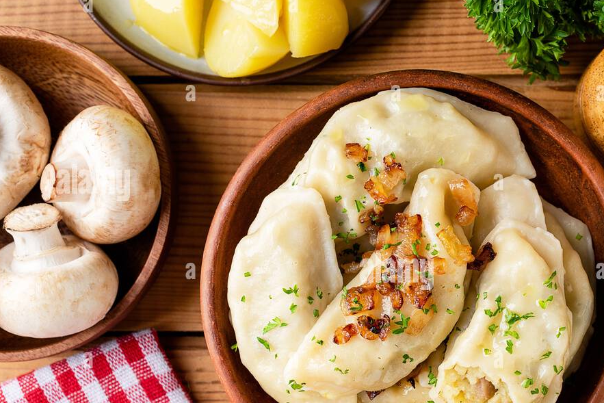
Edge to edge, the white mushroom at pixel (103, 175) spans 5.4 cm.
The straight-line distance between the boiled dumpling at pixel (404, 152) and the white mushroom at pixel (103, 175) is 11.9 cm.
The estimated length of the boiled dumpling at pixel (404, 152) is 8.7 cm.
